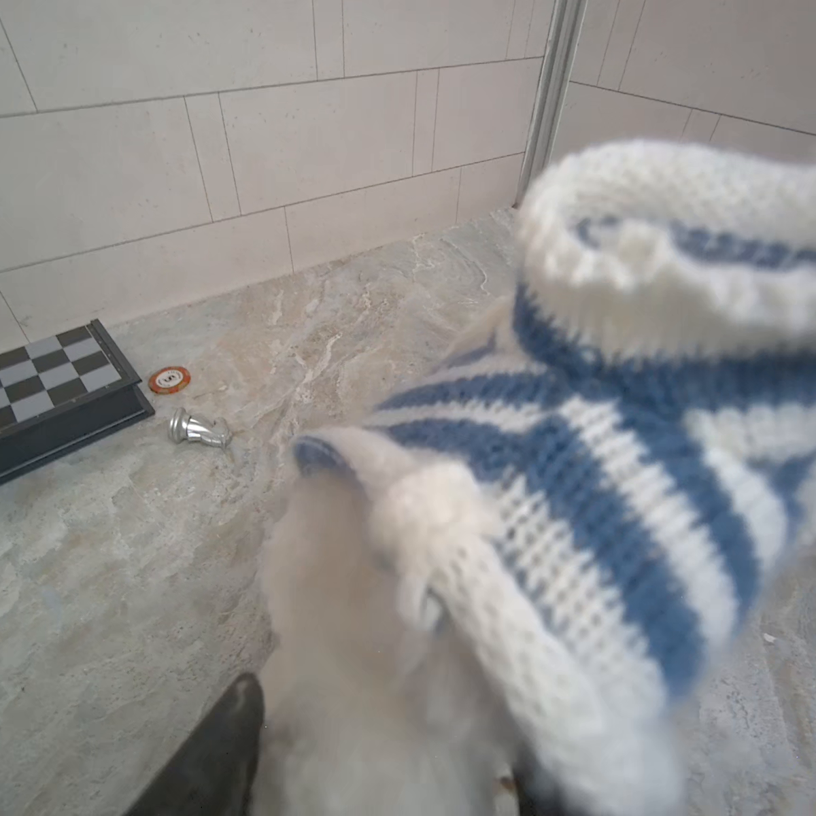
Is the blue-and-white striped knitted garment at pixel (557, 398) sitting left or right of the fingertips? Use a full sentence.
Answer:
Relative to the gripper, the blue-and-white striped knitted garment at pixel (557, 398) is on the right.
